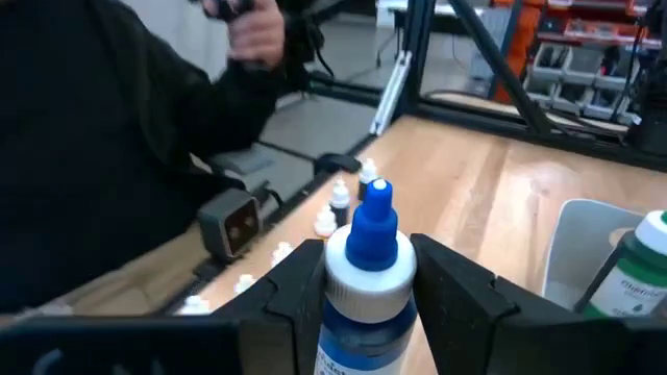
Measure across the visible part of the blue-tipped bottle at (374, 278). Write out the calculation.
Physical size ~ 2.3 cm
Edge pixels: (327, 275), (411, 282)
Apparent size = sqrt((411 - 327)**2 + (282 - 275)**2) = 84 px
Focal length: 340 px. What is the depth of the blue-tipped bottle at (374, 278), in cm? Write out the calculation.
Distance = focal length * physical size / apparent size = 340 * 2.3 / 84 = 9.3 cm
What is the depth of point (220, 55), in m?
2.373
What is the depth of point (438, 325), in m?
0.083
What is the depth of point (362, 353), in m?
0.097
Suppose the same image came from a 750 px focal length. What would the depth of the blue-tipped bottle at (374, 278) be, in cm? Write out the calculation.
Distance = focal length * physical size / apparent size = 750 * 2.3 / 84 = 20.5 cm
